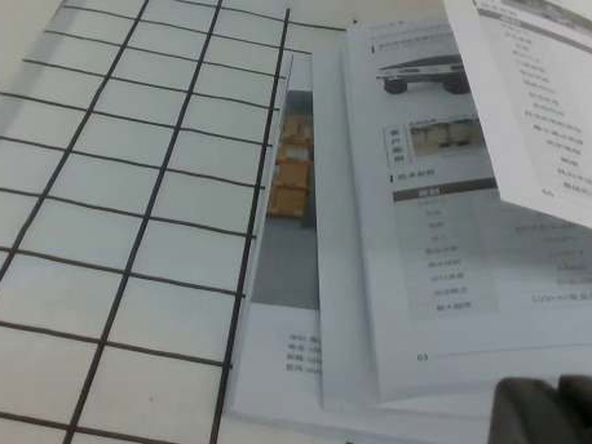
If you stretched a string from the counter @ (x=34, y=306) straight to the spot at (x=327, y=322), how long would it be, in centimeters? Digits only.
11.9

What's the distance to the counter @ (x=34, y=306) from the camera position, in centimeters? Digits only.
30.8

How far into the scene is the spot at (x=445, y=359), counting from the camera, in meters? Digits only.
0.299

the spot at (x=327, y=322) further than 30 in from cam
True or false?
false

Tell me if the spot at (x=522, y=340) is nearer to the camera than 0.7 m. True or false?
true

